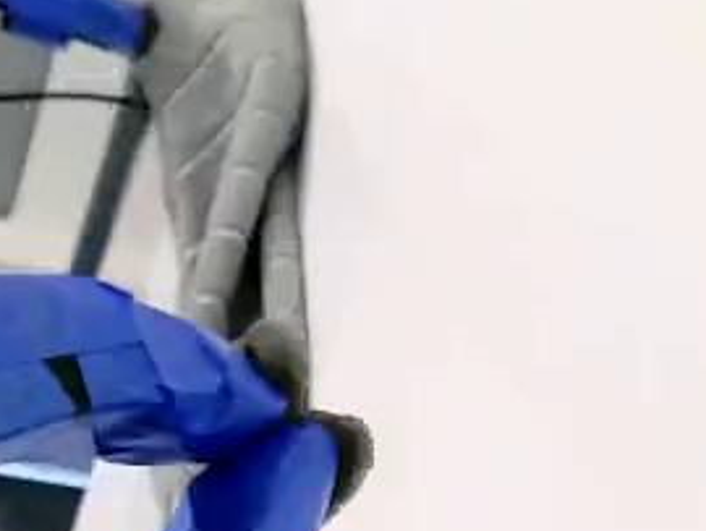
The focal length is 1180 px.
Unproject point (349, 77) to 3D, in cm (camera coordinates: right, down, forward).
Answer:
(-0.1, -5.7, 36.5)

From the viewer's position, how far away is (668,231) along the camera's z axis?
0.167 meters

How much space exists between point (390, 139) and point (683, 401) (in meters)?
0.163

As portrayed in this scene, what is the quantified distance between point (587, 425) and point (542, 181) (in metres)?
0.052

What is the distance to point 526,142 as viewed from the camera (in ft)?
0.726

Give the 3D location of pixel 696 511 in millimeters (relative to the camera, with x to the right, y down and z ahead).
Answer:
(43, 31, 145)

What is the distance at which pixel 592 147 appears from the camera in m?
0.195

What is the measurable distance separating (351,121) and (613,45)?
0.514 feet

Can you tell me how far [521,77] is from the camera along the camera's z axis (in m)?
0.230

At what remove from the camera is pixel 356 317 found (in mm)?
293

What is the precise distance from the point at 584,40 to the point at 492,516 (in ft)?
0.278

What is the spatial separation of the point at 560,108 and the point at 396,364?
0.241ft

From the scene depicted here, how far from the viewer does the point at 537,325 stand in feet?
0.647

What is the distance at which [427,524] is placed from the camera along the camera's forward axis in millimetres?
219

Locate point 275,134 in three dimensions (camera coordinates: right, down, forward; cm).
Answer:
(-2.5, -4.2, 38.3)

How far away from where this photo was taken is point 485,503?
0.653 feet

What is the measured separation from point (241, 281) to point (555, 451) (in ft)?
0.692

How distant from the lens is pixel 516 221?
0.709 ft
